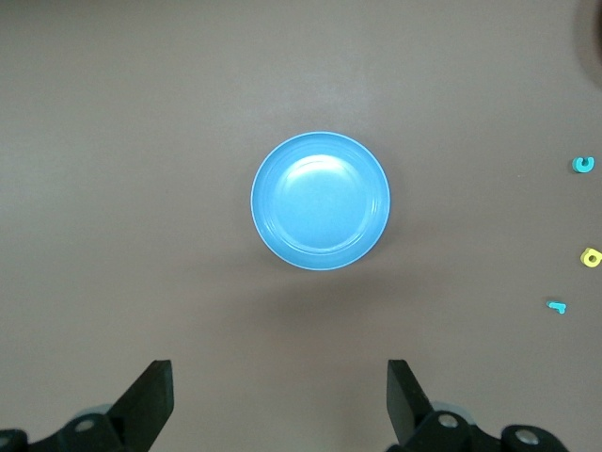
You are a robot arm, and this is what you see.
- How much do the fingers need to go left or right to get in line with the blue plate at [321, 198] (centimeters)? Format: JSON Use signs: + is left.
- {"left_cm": -3.5}
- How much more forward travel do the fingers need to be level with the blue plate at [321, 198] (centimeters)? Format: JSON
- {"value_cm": 38.0}
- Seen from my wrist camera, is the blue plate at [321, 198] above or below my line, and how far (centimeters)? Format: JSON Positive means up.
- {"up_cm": 7.6}
